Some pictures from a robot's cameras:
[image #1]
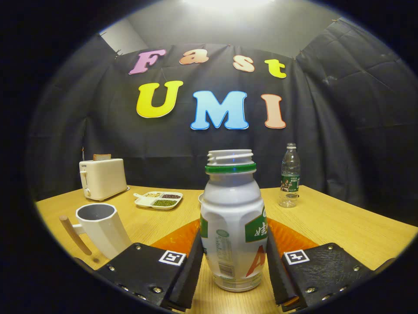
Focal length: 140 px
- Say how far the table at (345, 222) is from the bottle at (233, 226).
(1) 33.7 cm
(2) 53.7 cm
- 1
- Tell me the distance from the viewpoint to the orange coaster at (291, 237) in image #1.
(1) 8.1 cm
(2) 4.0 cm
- 1
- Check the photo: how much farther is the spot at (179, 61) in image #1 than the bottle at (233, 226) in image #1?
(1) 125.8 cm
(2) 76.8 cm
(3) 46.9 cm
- 2
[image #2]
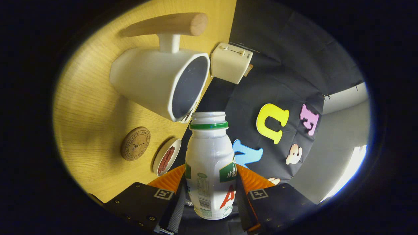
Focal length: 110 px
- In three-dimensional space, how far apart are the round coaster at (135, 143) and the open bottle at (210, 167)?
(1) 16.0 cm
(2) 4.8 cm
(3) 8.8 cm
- 1
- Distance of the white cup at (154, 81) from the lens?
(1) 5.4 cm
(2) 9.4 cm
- 1
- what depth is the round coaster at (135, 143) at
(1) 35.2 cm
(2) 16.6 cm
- 2
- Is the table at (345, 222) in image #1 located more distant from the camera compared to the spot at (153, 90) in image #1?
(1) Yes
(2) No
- 2
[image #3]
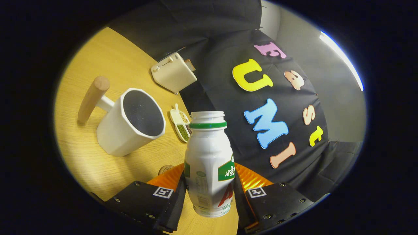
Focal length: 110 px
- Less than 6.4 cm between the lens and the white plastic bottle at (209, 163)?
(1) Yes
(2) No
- 2
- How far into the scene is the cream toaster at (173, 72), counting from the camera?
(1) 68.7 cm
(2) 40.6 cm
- 2
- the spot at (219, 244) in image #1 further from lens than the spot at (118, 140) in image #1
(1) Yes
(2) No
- 2
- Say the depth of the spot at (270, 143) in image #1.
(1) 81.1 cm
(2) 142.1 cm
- 1
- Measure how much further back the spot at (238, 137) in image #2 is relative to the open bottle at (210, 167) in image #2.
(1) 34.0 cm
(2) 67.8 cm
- 2
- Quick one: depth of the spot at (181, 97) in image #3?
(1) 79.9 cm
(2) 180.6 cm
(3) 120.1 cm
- 1
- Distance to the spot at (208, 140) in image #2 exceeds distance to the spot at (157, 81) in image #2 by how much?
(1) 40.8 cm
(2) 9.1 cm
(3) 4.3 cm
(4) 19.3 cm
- 3
